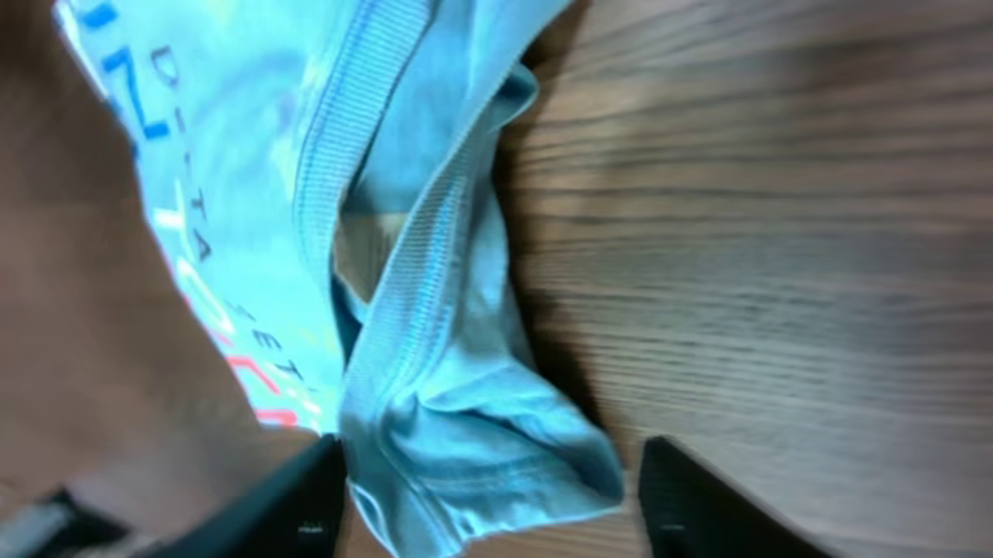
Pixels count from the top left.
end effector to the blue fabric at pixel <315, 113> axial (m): 0.07
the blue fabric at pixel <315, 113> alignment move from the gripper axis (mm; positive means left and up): [+47, +55]
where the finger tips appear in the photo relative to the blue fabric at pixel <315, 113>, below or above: below
